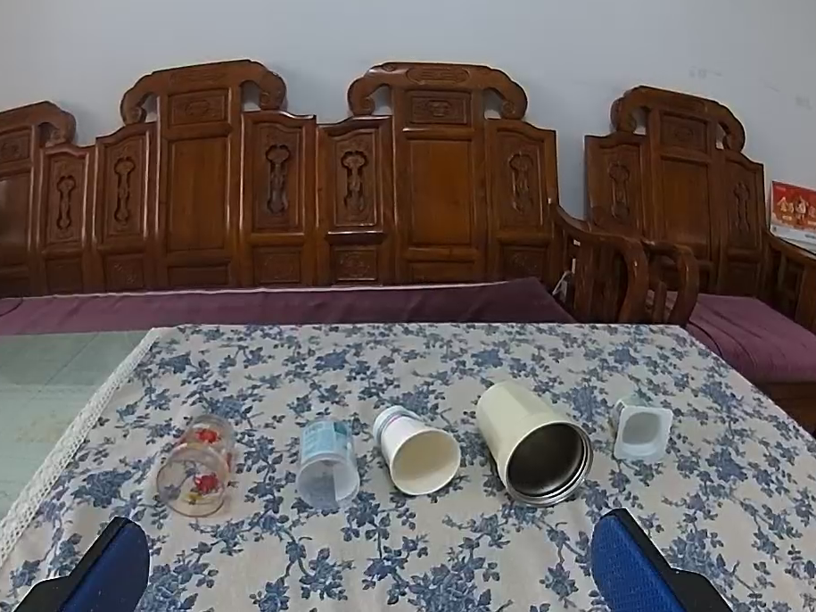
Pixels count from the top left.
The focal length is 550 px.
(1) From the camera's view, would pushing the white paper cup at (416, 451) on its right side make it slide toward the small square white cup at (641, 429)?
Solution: No.
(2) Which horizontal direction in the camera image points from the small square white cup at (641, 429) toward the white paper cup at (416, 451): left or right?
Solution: Left.
